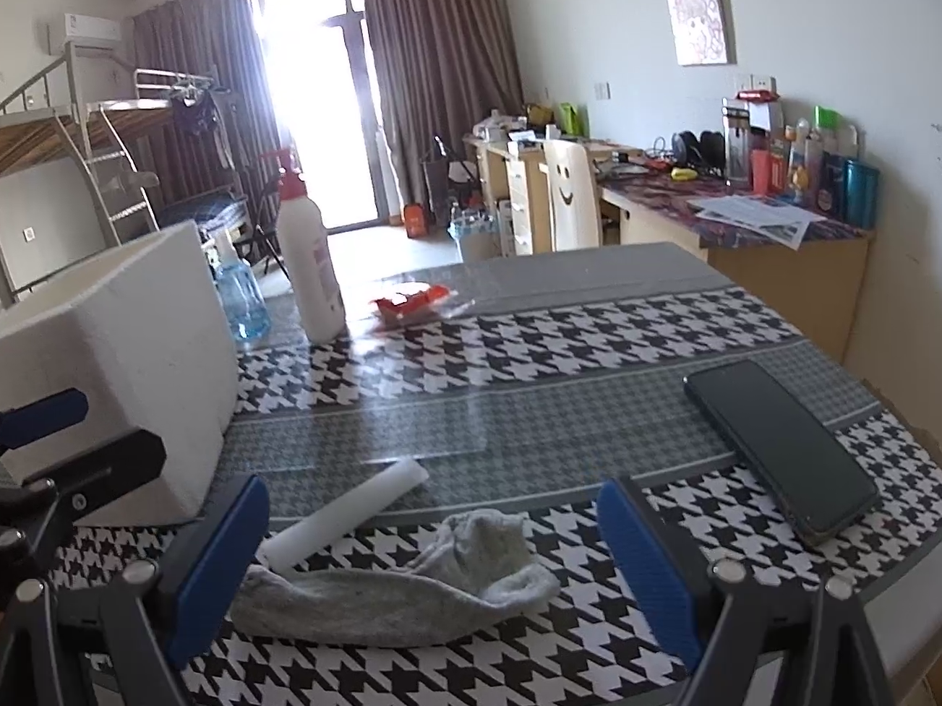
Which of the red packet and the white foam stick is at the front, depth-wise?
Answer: white foam stick
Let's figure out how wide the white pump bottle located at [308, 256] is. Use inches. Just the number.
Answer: 1.7
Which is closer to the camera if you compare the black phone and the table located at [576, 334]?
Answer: black phone
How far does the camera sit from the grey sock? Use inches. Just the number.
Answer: 7.2
